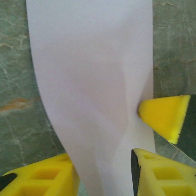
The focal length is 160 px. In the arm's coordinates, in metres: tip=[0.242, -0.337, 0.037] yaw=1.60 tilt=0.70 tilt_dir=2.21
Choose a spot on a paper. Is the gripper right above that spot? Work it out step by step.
Paper: at (93, 81)
Where the gripper would land: (88, 147)
Offset right in the image ≈ 0.005 m
Offset up in the image ≈ 0.045 m
Image right, in the arm's axes = (cos(yaw), sin(yaw)) = (cos(1.60), sin(1.60)) = (-0.029, 1.000)
Image up, in the arm's axes = (-sin(yaw), cos(yaw)) = (-1.000, -0.029)
Move = offset right * image right + offset up * image up = 0.005 * (-0.029, 1.000) + 0.045 * (-1.000, -0.029) = (-0.045, 0.004) m
Goal = tip + move = (0.242, -0.337) + (-0.045, 0.004) = (0.197, -0.333) m
Distance to move = sqrt((-0.045)^2 + 0.004^2) = 0.045 m
Lined up (within 0.02 m)? 0.045 >= 0.02, so no
